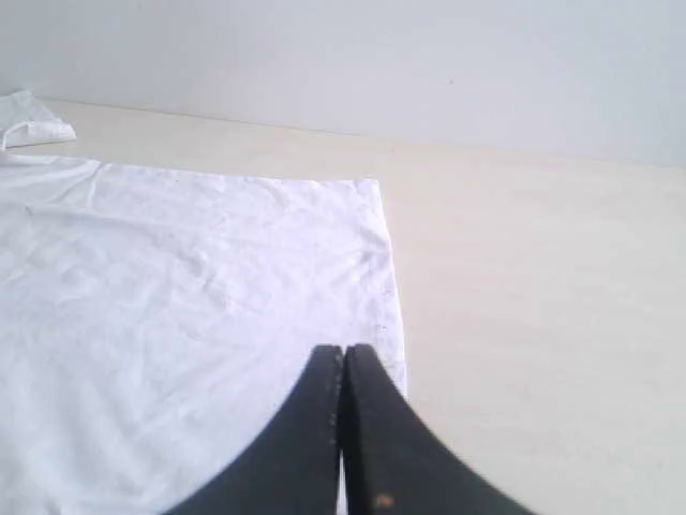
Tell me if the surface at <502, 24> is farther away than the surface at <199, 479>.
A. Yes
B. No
A
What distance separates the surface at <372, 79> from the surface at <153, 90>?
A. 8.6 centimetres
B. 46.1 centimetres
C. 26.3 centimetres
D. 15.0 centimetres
C
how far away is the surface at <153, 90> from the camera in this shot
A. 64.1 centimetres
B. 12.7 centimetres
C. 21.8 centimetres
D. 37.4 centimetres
A
